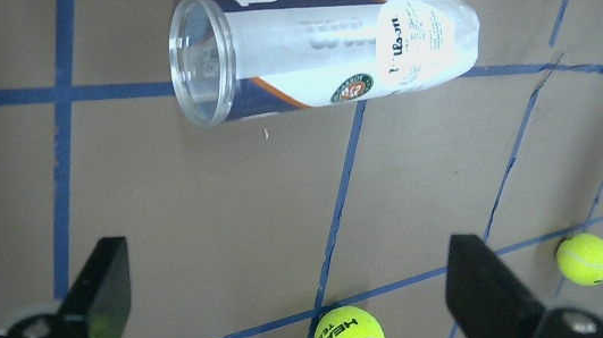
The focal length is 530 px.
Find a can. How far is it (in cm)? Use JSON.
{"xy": [319, 53], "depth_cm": 31.0}
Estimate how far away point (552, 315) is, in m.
0.101
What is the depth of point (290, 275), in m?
0.479
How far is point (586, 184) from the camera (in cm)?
70.5
